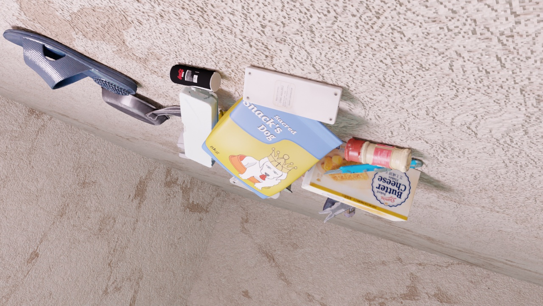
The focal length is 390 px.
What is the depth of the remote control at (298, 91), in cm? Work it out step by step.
Edge pixels: (243, 83), (338, 107)
True size parallel to the image plane ≈ 13.3 cm
Size in the image = sqrt((338 - 243)^2 + (107 - 83)^2) = 98 px
Depth = focal length * true size / size in the image = 390 * 13.3 / 98 = 52.9 cm
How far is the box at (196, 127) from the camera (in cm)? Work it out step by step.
Edge pixels: (197, 88), (204, 165)
True size parallel to the image plane ≈ 15.0 cm
Size in the image = sqrt((204 - 197)^2 + (165 - 88)^2) = 77 px
Depth = focal length * true size / size in the image = 390 * 15.0 / 77 = 76.0 cm
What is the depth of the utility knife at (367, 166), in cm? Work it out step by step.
Edge pixels: (326, 171), (423, 163)
True size parallel to the image plane ≈ 17.6 cm
Size in the image = sqrt((423 - 326)^2 + (171 - 163)^2) = 97 px
Depth = focal length * true size / size in the image = 390 * 17.6 / 97 = 70.8 cm
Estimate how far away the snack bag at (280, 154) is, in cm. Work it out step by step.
Edge pixels: (229, 108), (305, 172)
True size parallel to the image plane ≈ 16.1 cm
Size in the image = sqrt((305 - 229)^2 + (172 - 108)^2) = 99 px
Depth = focal length * true size / size in the image = 390 * 16.1 / 99 = 63.4 cm
